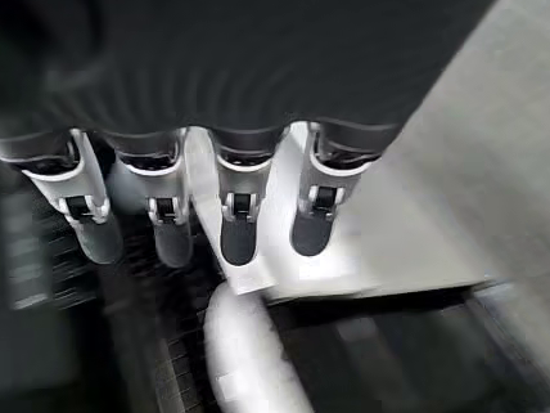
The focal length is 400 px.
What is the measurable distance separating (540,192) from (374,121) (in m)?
0.677

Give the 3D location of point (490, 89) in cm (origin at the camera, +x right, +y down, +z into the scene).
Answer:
(33.1, -18.0, 70.6)

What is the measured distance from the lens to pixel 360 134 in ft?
0.290

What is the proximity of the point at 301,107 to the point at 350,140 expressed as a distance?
0.023 meters

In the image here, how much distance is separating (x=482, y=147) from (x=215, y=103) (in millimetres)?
731

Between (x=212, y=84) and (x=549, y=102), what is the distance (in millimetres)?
716

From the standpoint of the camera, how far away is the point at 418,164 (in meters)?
0.775

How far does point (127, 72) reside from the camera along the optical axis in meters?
0.060

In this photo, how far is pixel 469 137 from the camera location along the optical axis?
73.0cm

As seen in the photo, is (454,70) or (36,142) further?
(454,70)

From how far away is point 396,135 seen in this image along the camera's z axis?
0.094 metres

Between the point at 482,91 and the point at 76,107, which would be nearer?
the point at 76,107

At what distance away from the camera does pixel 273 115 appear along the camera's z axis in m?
0.074

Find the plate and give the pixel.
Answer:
[257, 376]

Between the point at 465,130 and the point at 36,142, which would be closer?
the point at 36,142

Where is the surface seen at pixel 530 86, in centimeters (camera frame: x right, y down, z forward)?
(36.6, -17.2, 66.7)

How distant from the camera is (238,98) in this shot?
0.068 m

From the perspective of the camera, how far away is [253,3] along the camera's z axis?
0.056 metres
